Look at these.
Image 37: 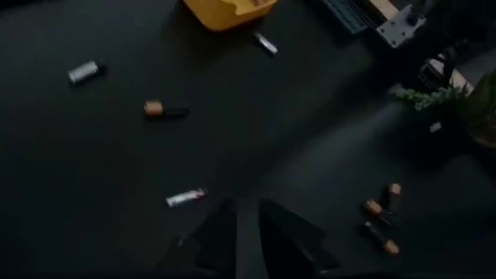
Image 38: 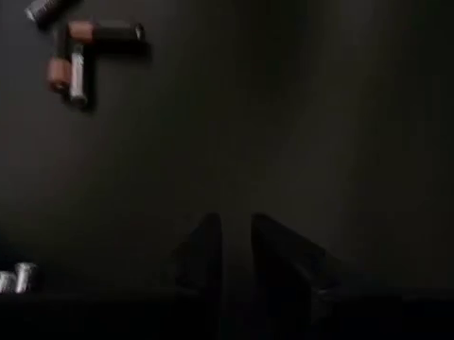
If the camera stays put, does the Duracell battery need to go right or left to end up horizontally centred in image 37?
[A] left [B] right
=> [A] left
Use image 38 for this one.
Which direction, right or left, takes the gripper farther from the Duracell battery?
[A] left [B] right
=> [B] right
